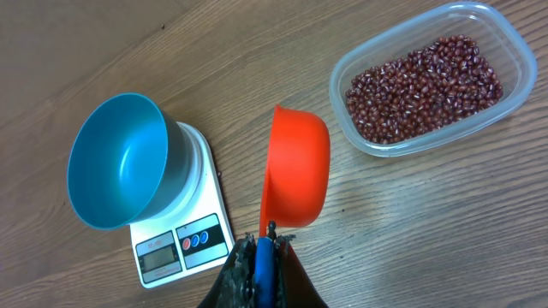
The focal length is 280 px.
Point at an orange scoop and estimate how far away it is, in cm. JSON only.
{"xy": [297, 161], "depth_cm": 11.7}
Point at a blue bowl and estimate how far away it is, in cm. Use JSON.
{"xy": [130, 158], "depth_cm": 40.7}
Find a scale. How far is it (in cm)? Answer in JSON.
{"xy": [181, 239], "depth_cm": 36.9}
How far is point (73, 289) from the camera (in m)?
0.451
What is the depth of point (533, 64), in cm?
22.0
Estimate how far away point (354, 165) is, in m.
0.327
